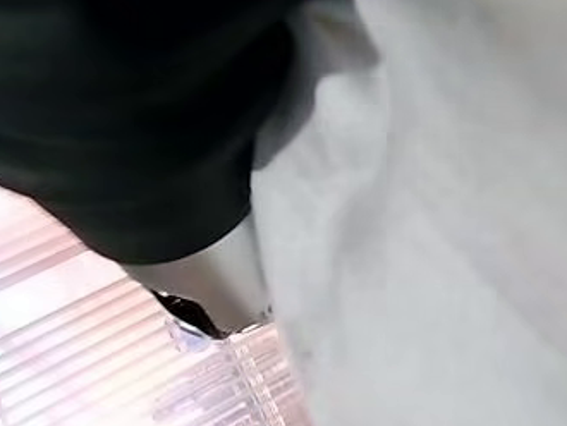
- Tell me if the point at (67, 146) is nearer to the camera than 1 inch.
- No
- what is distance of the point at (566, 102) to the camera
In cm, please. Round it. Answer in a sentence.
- The range from the camera to the point at (566, 102) is 8 centimeters.
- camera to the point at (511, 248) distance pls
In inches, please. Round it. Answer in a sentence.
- From the lens, the point at (511, 248) is about 3 inches away.
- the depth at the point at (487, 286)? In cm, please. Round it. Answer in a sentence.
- Along the camera's viewing axis, the point at (487, 286) is 8 centimeters out.
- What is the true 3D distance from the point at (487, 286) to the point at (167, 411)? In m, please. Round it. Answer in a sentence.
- The real-world distance between the point at (487, 286) and the point at (167, 411) is approximately 1.42 meters.
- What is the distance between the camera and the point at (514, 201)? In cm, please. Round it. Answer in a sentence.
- Relative to the camera, the point at (514, 201) sits at a depth of 8 centimeters.
